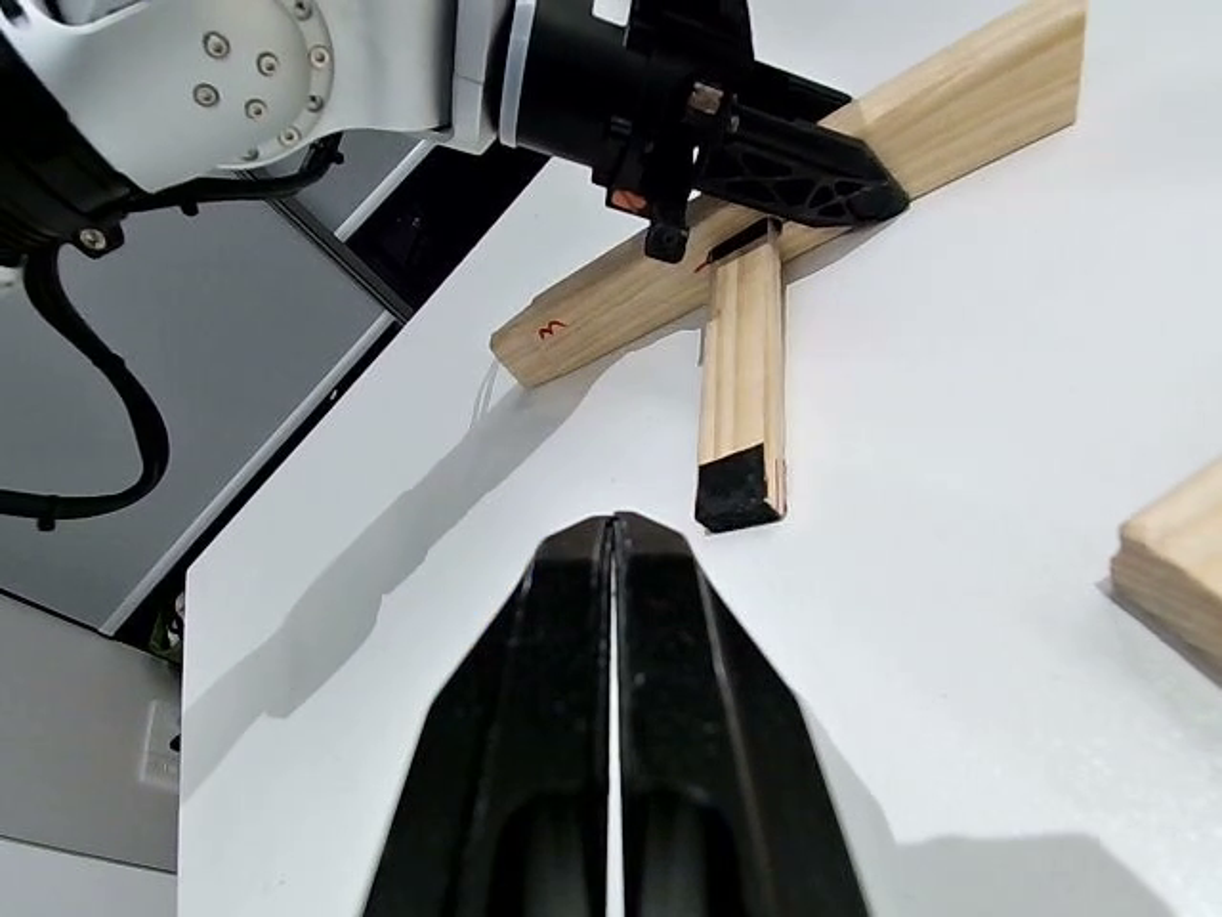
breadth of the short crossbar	1.2 inches
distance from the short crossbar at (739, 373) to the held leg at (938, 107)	4.2 inches
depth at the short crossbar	8.0 inches
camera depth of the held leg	7.6 inches
